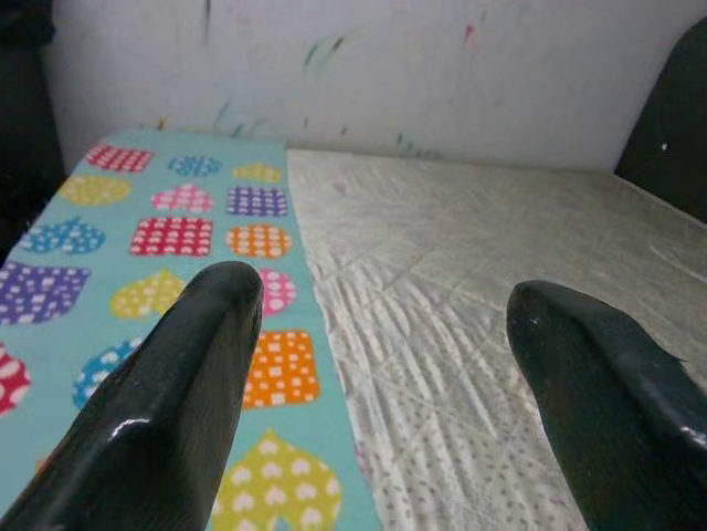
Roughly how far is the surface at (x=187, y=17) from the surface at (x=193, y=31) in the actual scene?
3.3 cm
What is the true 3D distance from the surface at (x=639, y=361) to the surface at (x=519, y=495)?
48.3 cm
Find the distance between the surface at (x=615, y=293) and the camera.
87.2 cm
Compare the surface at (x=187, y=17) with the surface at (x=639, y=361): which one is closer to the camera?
the surface at (x=639, y=361)
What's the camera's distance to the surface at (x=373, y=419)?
52.5 cm
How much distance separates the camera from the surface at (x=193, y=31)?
109.8 cm
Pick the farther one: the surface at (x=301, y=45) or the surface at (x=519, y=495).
the surface at (x=301, y=45)
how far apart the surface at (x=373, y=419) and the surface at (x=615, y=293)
60.9 cm
